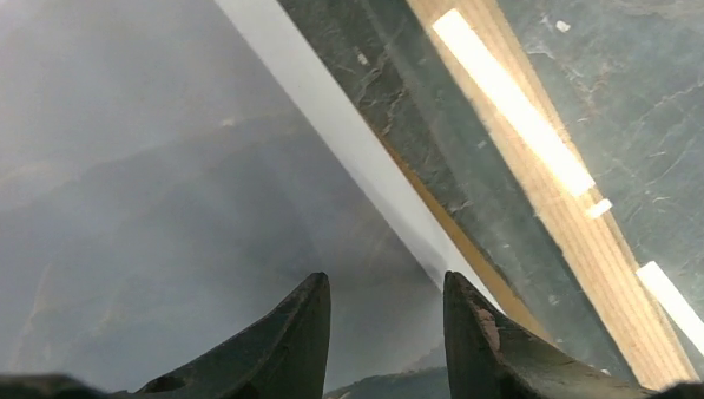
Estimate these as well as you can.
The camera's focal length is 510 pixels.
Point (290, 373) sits 3.4 inches from the camera.
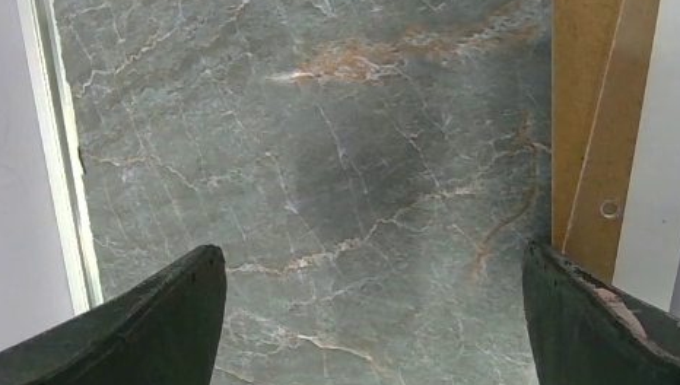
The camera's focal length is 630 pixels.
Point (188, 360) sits 4.8 inches from the camera.
